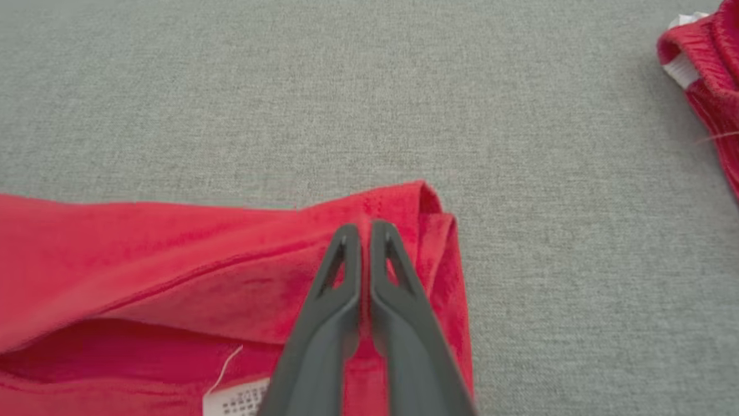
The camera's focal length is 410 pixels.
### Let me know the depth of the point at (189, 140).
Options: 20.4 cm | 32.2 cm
20.4 cm

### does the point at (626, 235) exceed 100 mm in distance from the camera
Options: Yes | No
Yes

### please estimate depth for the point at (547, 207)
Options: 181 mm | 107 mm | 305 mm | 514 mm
181 mm

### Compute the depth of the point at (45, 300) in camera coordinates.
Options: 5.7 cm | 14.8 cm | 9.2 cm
14.8 cm

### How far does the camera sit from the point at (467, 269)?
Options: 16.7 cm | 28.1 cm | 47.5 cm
16.7 cm

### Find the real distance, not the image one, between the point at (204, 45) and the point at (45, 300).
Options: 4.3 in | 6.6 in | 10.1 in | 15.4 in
6.6 in

